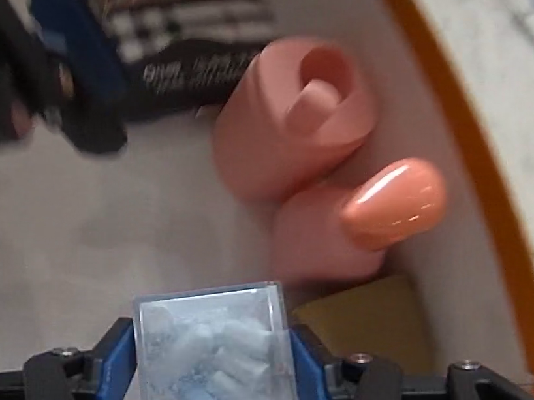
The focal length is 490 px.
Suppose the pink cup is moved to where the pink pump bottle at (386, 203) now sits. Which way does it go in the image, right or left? right
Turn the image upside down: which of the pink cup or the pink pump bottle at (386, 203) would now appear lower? the pink cup
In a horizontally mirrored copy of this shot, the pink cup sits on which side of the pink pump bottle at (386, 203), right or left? right
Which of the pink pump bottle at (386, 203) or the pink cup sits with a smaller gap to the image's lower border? the pink pump bottle
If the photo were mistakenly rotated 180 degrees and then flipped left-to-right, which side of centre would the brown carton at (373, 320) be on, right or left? right
